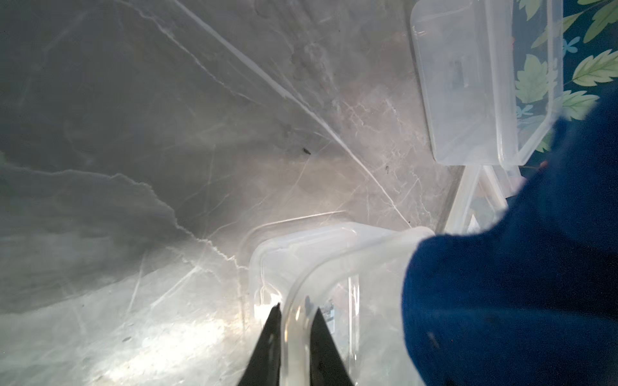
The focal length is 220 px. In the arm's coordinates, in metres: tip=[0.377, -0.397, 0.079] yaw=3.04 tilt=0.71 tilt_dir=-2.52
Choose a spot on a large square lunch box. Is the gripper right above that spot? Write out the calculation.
Large square lunch box: pixel (468, 83)
Spot straight below the gripper: (252, 274)
Error right in the picture ≈ 0.181 m
Error up in the picture ≈ 0.140 m
Picture right, in the arm's axes = (cos(yaw), sin(yaw)) = (cos(3.04), sin(3.04)) = (-0.995, 0.101)
Picture up, in the arm's axes = (-sin(yaw), cos(yaw)) = (-0.101, -0.995)
Move = error right · picture right + error up · picture up = 0.181 · (-0.995, 0.101) + 0.140 · (-0.101, -0.995) = (-0.194, -0.121) m
Goal = tip + move = (0.377, -0.397) + (-0.194, -0.121) = (0.183, -0.518) m
Length of the move = √((-0.194)² + (-0.121)²) = 0.229 m
Lined up (within 0.02 m)? 0.229 ≥ 0.02, so no
